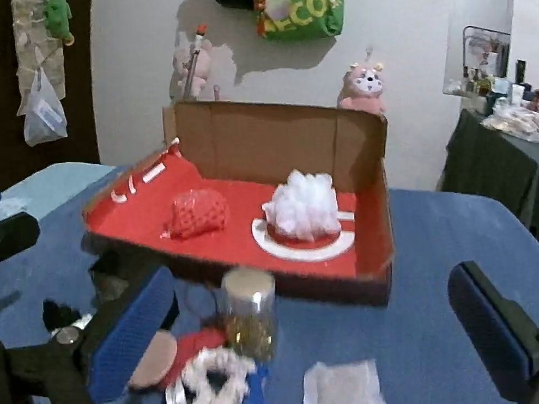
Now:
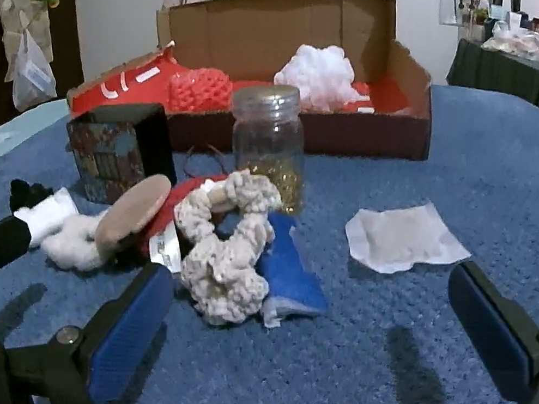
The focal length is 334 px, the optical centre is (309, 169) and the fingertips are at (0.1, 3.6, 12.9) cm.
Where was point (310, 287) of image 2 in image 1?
out of view
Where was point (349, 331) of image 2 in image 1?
out of view
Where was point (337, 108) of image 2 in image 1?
[320, 236]
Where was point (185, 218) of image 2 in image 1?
[188, 378]
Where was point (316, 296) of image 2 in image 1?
out of view
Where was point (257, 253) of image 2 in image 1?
out of view
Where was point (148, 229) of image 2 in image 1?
[163, 381]
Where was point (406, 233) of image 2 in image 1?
[346, 388]
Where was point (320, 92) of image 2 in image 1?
[305, 226]
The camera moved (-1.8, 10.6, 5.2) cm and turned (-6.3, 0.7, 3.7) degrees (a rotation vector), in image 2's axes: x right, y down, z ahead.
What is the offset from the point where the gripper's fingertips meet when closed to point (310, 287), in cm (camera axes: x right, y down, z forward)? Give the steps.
Same point in image 1: out of view, so can't triangulate
Estimated depth ≈ 14.2 cm
Right of the camera ≈ 0.0 cm
Down from the camera ≈ 5.2 cm
From the fingertips = (right, down, depth) - fingertips = (0.0, 5.2, 14.2) - (0.1, 3.6, 12.9) = (-0.1, 1.6, 1.3) cm
If I closed now, would that point be between the fingertips? no
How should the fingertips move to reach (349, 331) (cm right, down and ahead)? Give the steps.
Same point in image 1: out of view, so can't triangulate
Estimated depth ≈ 13.0 cm
Right of the camera ≈ 1.7 cm
Down from the camera ≈ 6.9 cm
From the fingertips = (right, down, depth) - fingertips = (1.7, 6.9, 13.0) - (0.1, 3.6, 12.9) = (1.6, 3.3, 0.1) cm
If I closed now, would that point be between the fingertips? no
